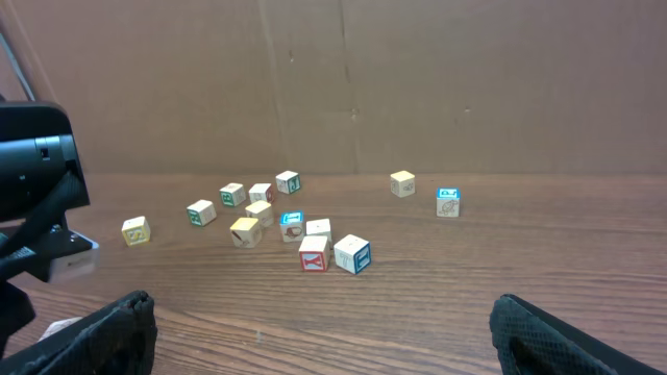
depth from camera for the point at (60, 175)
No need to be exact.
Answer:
0.20 meters
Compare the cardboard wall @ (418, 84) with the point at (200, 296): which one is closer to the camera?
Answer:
the point at (200, 296)
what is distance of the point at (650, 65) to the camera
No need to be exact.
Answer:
0.46 meters
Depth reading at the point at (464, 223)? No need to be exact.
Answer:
0.46 meters
